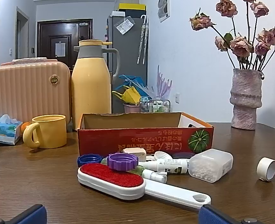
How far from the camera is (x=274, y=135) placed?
32.60 inches

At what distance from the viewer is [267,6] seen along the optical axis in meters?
0.971

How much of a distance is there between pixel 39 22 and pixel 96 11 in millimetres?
1238

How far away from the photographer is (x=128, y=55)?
11.045 feet

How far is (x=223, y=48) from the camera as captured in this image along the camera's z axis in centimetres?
93.2

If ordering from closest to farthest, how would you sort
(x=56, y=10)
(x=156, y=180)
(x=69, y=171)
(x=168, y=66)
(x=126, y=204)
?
(x=126, y=204), (x=156, y=180), (x=69, y=171), (x=168, y=66), (x=56, y=10)

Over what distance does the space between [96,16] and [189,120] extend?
4671 millimetres

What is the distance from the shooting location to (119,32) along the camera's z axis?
328.6 cm

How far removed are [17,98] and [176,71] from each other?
6.006 feet

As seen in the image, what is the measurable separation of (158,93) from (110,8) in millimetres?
2847

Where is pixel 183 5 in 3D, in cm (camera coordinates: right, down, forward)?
(42.7, -99.8, 204.0)

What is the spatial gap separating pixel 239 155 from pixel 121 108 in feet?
9.451

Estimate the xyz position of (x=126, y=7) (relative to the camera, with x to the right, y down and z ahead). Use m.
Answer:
(-0.143, -1.575, 3.373)

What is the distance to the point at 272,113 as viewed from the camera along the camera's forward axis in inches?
39.41

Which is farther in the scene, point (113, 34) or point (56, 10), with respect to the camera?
point (56, 10)

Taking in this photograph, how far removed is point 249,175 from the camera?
1.506ft

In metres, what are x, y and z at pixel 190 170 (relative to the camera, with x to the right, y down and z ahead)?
(0.105, 0.112, 0.449)

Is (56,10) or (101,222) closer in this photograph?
(101,222)

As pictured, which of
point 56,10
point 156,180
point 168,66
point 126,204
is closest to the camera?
point 126,204

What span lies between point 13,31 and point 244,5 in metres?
3.256

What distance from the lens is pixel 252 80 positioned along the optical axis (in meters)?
0.853

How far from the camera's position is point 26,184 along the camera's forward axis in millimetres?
391

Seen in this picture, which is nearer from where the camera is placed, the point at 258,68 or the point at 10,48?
the point at 258,68
